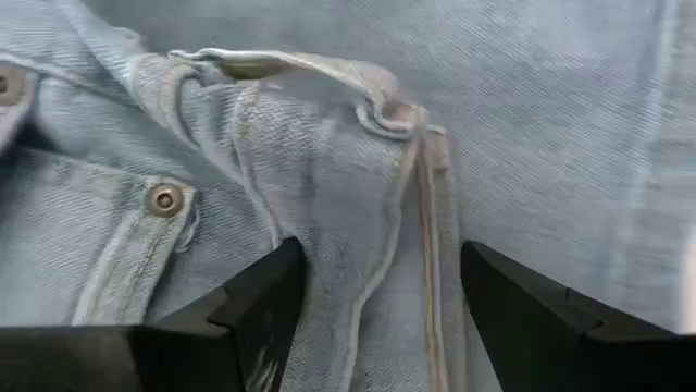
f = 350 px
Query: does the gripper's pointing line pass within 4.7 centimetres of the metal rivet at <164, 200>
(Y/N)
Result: N.
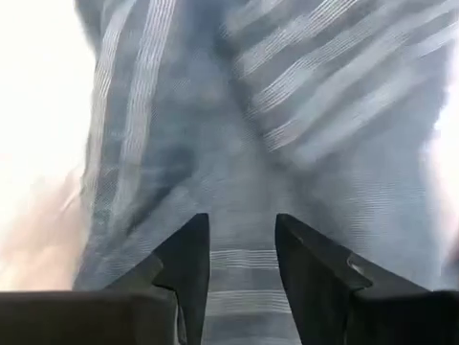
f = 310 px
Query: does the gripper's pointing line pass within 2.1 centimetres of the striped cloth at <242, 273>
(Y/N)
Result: N.
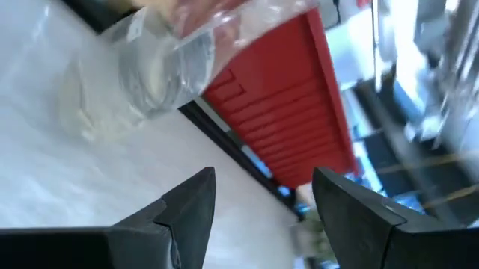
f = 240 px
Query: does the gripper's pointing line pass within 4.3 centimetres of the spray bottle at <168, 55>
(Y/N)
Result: N.
